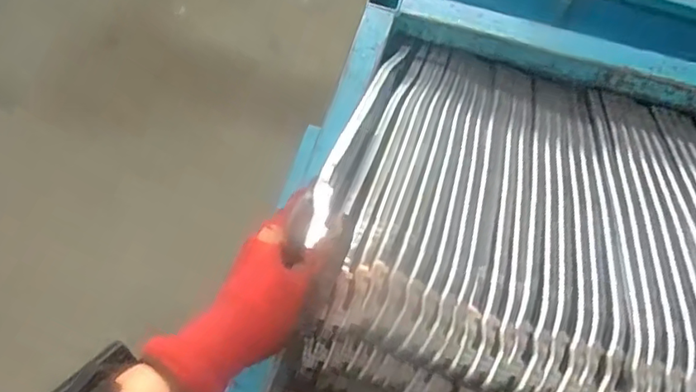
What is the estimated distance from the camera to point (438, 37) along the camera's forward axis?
2.309 ft

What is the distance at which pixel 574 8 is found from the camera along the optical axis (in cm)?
155.2

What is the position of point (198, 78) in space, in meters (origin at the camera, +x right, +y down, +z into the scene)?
(-0.567, -0.448, 2.199)

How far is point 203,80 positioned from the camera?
2.211 metres

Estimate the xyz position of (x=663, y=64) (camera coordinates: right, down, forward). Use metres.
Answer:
(0.368, -0.154, 0.675)

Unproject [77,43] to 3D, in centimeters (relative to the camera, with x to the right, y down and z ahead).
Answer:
(-90.0, -50.7, 192.2)

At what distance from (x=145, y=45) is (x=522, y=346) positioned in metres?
1.940

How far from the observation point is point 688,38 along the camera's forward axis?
5.013 ft

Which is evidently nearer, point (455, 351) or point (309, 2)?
point (455, 351)

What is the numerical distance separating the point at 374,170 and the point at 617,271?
227 mm

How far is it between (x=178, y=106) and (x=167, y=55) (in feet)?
0.623

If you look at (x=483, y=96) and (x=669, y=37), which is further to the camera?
(x=669, y=37)

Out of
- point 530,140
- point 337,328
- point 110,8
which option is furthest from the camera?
point 110,8

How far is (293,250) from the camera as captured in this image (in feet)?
1.262

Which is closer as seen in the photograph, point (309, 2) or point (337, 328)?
point (337, 328)

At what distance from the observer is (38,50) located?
184.6cm

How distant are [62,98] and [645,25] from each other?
180.7 cm

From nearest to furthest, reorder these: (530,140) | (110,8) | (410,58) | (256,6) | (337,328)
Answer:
(337,328) → (530,140) → (410,58) → (110,8) → (256,6)

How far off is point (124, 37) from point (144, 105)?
24.6cm

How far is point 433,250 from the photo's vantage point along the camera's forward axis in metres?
0.470

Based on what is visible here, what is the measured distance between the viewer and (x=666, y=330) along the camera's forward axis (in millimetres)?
456

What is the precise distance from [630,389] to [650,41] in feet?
4.589

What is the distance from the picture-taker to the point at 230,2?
2.166 m
